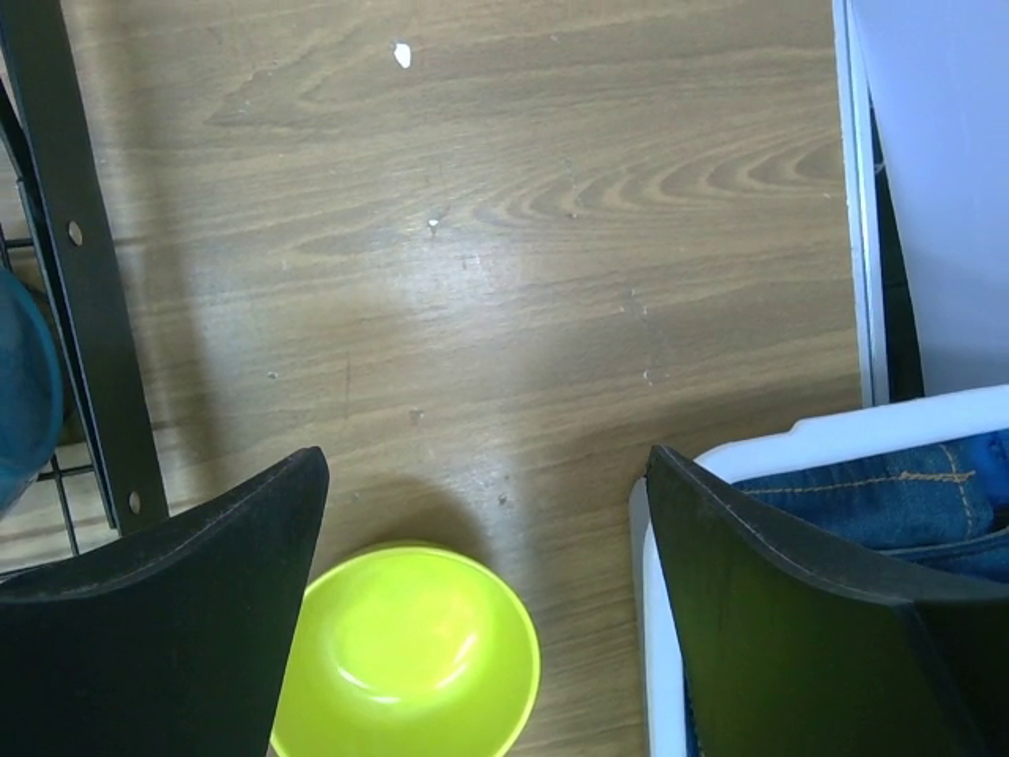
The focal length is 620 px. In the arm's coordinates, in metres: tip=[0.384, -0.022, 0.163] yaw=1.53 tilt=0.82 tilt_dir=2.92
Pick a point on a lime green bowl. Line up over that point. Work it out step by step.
Lime green bowl: pixel (415, 658)
Going straight down, the gripper lands at: (434, 404)
Error right in the image ≈ -0.012 m
Error up in the image ≈ -0.123 m
Image right, in the arm's axes = (cos(yaw), sin(yaw)) = (cos(1.53), sin(1.53)) = (0.041, 0.999)
Image up, in the arm's axes = (-sin(yaw), cos(yaw)) = (-0.999, 0.041)
Move = error right × image right + error up × image up = -0.012 × (0.041, 0.999) + (-0.123) × (-0.999, 0.041) = (0.122, -0.017) m
New position = tip + move = (0.384, -0.022) + (0.122, -0.017) = (0.506, -0.039) m
Length of the move = √(0.122² + (-0.017)²) = 0.123 m
Lined up before the move (within 0.02 m)? 0.123 ≥ 0.02, so no
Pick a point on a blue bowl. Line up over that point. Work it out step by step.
Blue bowl: pixel (29, 363)
Going straight down, the gripper lands at: (434, 404)
Error right in the image ≈ -0.144 m
Error up in the image ≈ 0.023 m
Image right, in the arm's axes = (cos(yaw), sin(yaw)) = (cos(1.53), sin(1.53)) = (0.041, 0.999)
Image up, in the arm's axes = (-sin(yaw), cos(yaw)) = (-0.999, 0.041)
Move = error right × image right + error up × image up = -0.144 × (0.041, 0.999) + 0.023 × (-0.999, 0.041) = (-0.029, -0.143) m
New position = tip + move = (0.384, -0.022) + (-0.029, -0.143) = (0.355, -0.165) m
Length of the move = √((-0.029)² + (-0.143)²) = 0.146 m
Lined up before the move (within 0.02 m)? 0.146 ≥ 0.02, so no
